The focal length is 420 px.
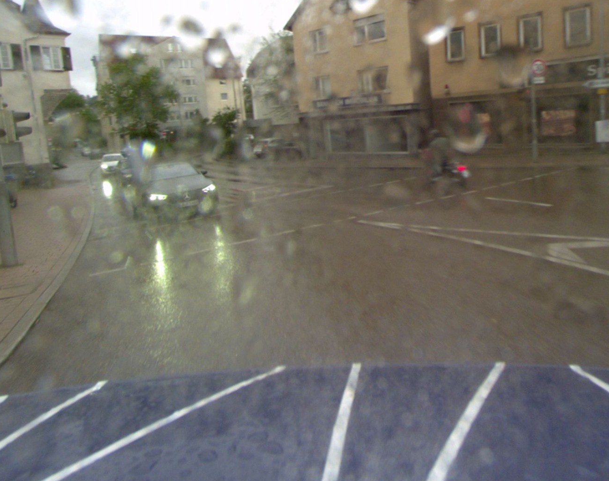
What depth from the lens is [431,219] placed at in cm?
820

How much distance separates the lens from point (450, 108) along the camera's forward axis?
18981 mm

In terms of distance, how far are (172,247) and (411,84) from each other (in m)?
15.8

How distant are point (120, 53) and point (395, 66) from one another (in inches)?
1919

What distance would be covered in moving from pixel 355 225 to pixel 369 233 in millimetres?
903

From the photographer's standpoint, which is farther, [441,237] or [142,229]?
[142,229]

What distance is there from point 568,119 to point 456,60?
6908 mm

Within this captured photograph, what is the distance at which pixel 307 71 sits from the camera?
24991 mm

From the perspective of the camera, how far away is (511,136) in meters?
17.3

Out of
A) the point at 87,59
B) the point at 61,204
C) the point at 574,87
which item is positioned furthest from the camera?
the point at 87,59

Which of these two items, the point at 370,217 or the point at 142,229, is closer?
the point at 370,217

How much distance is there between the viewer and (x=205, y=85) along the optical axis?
67.2 meters

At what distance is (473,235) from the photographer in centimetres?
671

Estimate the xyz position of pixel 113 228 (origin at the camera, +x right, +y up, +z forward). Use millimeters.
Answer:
(-5236, 418, 12819)

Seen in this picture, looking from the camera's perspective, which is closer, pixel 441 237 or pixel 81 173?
pixel 441 237

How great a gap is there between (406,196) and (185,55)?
63.5 metres

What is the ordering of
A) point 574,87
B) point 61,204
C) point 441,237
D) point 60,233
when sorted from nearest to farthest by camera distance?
point 441,237 → point 60,233 → point 574,87 → point 61,204

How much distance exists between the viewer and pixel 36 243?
11.4m

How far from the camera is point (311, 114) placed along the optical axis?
24948mm

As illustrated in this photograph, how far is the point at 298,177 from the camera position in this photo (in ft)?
63.7

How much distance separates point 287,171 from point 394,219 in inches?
585

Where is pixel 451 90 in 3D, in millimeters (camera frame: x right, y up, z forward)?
(6999, 6973, 18511)

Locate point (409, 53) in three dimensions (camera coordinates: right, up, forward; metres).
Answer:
(5.29, 9.33, 19.74)
